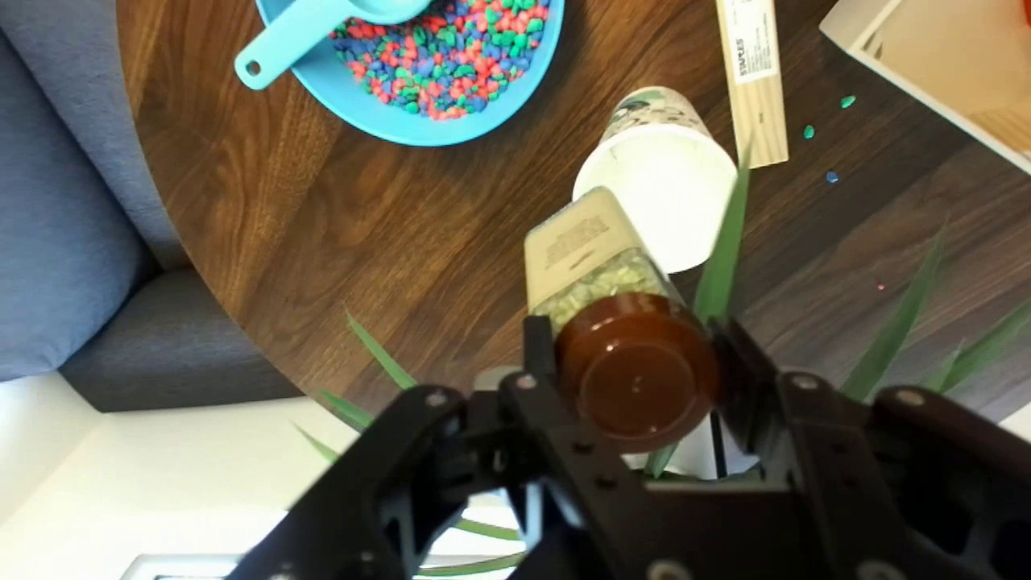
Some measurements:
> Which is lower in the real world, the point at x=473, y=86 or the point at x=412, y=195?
point at x=412, y=195
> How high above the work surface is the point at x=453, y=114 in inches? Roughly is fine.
2
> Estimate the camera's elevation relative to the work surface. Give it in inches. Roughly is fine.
16
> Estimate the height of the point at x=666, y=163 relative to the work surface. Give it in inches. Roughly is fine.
4
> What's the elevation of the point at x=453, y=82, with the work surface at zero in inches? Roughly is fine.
2
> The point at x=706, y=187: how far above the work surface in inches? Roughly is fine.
4
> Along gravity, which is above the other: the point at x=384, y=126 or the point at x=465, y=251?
point at x=384, y=126
